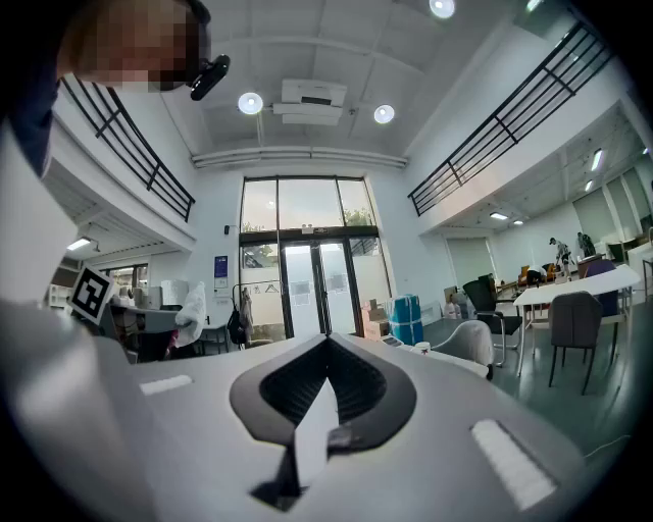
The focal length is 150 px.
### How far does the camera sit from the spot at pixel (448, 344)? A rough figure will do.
About 87 cm.

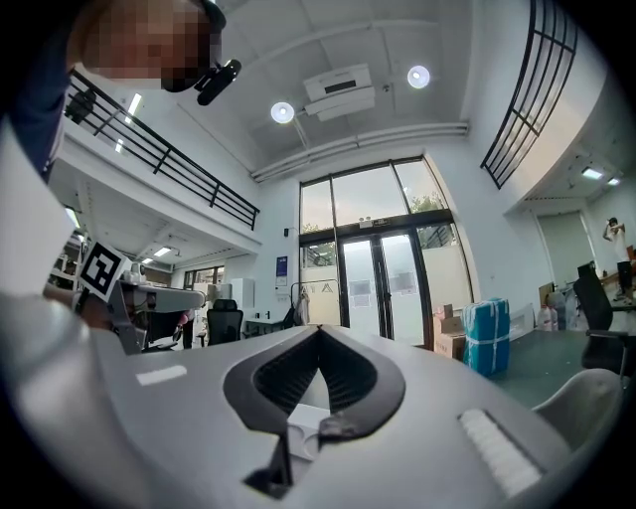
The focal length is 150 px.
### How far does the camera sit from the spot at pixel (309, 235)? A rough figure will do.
About 344 cm.

